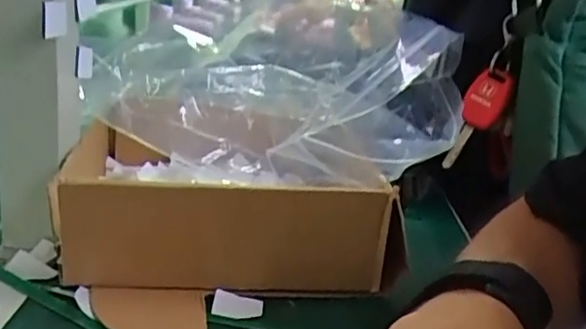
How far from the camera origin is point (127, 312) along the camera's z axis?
379mm

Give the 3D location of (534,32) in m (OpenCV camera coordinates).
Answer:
(0.200, -0.109, 0.506)

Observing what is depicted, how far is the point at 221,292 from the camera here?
374mm

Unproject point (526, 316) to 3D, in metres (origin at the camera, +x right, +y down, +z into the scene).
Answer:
(0.098, 0.064, 0.258)

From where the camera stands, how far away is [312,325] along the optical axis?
362 mm

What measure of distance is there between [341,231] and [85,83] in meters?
0.210

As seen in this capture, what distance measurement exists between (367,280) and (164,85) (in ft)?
0.783

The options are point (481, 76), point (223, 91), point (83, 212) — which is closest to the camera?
point (83, 212)

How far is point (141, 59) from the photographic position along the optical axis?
477 millimetres

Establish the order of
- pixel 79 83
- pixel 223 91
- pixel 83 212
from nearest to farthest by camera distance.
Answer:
pixel 83 212, pixel 79 83, pixel 223 91

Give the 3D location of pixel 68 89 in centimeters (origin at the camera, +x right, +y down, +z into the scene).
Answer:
(-16.3, -5.4, 44.4)

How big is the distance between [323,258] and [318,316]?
0.038 meters

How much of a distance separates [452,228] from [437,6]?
8.37 inches

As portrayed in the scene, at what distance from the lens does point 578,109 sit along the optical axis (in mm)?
495

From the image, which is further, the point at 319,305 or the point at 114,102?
the point at 114,102

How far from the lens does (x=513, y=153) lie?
21.70 inches

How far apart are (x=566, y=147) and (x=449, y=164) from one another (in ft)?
0.319

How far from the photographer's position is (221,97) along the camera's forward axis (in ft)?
1.596

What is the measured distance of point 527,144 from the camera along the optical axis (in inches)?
21.58

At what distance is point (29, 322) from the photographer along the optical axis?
34.0cm

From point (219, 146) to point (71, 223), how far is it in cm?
14.1

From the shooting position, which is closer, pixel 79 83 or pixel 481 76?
pixel 79 83
